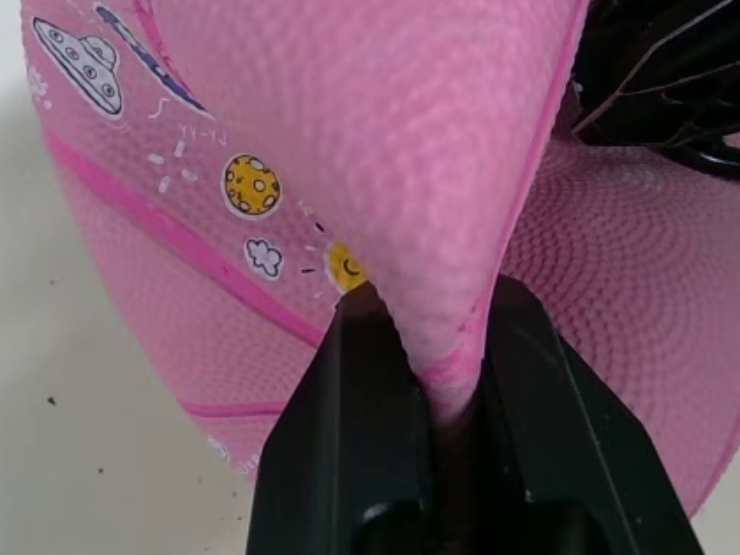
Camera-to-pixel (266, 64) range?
Pixel (266, 64) sits about 0.068 m away.
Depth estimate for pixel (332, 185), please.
0.066 m.
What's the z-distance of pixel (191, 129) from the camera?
0.114 m from the camera.
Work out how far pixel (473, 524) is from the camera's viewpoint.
0.072 m, roughly.
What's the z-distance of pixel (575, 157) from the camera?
Depth: 0.129 m.
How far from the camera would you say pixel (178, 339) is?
It's 0.140 m away.
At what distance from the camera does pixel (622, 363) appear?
Somewhere near 0.101 m.
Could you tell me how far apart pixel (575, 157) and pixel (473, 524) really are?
approx 0.079 m
